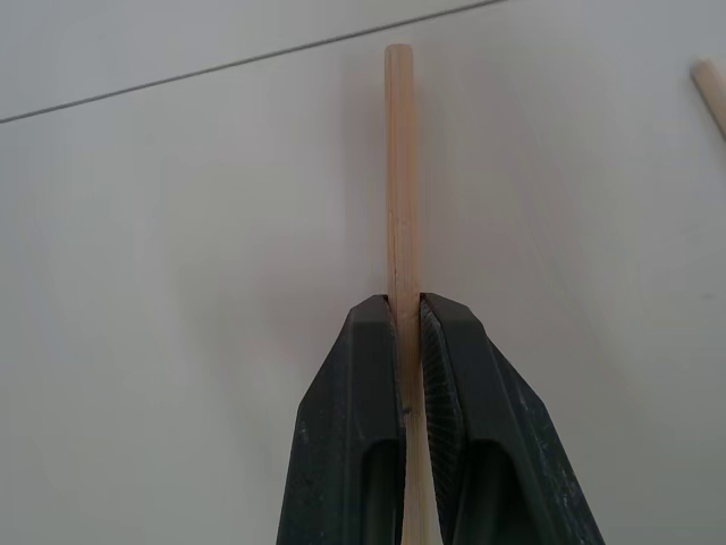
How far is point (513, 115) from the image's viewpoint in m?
0.11

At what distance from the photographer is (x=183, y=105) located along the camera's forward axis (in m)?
0.13

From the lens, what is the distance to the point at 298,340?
0.10m

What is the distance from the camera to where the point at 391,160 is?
4.16 inches

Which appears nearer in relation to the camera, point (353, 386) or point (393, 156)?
point (353, 386)

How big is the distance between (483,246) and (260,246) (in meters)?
0.05

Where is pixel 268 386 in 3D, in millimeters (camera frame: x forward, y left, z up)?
(105, 22, -26)

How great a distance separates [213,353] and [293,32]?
9.1 cm

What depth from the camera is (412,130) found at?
0.11 metres

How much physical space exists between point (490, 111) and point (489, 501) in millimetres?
89

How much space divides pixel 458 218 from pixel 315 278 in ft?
0.12

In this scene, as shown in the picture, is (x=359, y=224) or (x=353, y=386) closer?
(x=353, y=386)

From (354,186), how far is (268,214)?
0.075ft

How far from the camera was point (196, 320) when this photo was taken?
11.1 cm

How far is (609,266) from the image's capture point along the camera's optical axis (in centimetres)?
10.5

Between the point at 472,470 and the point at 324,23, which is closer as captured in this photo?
the point at 472,470

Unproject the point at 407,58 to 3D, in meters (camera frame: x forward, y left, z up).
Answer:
(0.112, -0.011, 0.054)

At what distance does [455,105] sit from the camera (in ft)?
0.37

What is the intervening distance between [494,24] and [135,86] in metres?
0.10

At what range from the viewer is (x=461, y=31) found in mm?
118

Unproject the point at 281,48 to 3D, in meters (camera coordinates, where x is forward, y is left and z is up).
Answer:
(0.125, 0.023, 0.064)
